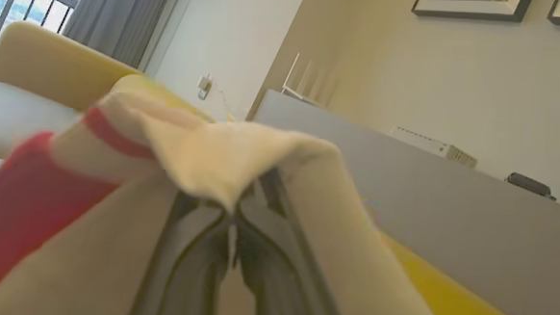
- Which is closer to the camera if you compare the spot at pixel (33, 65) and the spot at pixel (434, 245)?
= spot at pixel (434, 245)
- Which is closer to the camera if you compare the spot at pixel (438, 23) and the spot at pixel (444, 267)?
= spot at pixel (444, 267)
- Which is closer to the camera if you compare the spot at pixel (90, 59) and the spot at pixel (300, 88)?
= spot at pixel (300, 88)
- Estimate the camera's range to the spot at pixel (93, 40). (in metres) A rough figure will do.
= 3.3
